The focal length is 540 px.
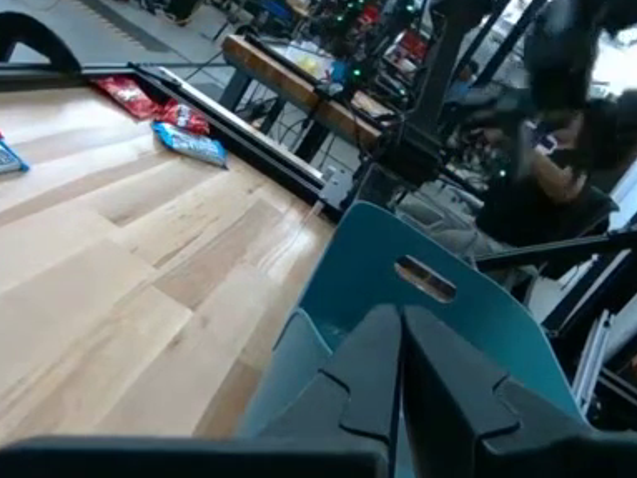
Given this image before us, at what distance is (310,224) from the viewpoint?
705 millimetres

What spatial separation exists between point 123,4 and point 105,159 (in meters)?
5.539

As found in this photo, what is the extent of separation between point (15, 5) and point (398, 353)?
4.395m

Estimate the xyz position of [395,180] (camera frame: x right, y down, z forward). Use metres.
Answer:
(0.107, -0.081, 0.743)

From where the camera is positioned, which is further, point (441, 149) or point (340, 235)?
point (441, 149)

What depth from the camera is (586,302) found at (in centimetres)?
75.1

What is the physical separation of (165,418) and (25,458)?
299 millimetres

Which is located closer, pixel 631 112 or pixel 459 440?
pixel 459 440

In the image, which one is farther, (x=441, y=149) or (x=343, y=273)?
(x=441, y=149)

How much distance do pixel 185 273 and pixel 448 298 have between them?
0.227 meters

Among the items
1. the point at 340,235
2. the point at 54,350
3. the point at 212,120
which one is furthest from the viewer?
the point at 212,120

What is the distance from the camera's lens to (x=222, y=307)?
0.437m

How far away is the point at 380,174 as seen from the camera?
0.744m

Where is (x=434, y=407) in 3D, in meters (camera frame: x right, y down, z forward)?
(0.017, 0.024, 0.076)

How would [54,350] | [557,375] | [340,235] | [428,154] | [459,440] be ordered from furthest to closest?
[428,154], [340,235], [557,375], [54,350], [459,440]

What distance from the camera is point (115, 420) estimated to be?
0.294 meters

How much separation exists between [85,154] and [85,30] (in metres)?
4.004

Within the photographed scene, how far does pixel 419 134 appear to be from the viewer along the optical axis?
27.87 inches

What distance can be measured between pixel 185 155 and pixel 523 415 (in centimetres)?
63.6

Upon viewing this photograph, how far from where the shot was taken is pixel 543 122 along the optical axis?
0.521 meters

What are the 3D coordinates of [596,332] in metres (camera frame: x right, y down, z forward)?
(0.391, 0.131, 0.730)

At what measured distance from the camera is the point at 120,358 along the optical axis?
33.3 cm

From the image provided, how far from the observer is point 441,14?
0.765 m
